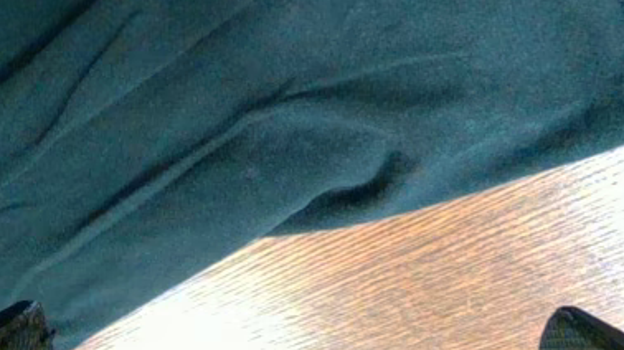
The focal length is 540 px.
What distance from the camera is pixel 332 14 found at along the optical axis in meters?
0.186

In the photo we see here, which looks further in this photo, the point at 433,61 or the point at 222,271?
the point at 222,271

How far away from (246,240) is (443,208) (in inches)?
3.20

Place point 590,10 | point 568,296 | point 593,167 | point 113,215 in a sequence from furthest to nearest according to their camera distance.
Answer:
point 113,215, point 568,296, point 593,167, point 590,10

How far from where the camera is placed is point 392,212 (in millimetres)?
210

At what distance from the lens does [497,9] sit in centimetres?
17.6

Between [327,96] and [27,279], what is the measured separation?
0.178m

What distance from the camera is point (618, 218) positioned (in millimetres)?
197

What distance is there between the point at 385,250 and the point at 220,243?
0.070 m

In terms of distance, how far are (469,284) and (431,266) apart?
0.054 ft

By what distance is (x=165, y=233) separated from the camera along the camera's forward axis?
0.764 ft

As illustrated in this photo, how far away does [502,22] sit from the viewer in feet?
0.582

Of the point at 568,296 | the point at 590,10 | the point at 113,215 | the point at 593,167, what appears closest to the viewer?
the point at 590,10

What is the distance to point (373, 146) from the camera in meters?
0.200

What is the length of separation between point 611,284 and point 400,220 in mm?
82

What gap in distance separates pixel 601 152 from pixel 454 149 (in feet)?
0.162

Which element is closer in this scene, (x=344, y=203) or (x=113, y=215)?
(x=344, y=203)

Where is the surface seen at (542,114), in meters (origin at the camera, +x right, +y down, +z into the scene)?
(0.080, -0.021, 0.186)

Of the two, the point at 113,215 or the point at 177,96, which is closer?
the point at 177,96

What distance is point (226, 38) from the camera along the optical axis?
0.197m

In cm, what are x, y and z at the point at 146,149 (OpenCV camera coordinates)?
(-6.9, -1.1, 22.0)

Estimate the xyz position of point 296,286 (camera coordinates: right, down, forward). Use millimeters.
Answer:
(-7, 48, 235)

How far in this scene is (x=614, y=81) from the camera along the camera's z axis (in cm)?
17.7
